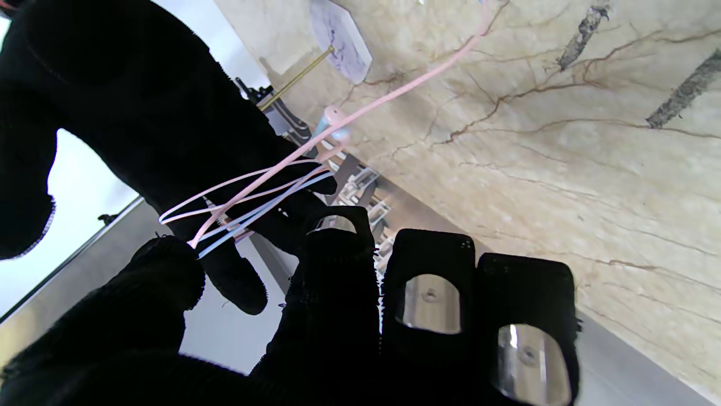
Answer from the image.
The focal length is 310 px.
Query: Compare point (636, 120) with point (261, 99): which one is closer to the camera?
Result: Point (636, 120)
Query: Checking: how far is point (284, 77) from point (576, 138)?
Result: 61.1 cm
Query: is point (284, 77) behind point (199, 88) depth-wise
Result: Yes
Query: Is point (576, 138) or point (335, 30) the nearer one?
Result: Point (576, 138)
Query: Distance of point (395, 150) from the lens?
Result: 48.0 cm
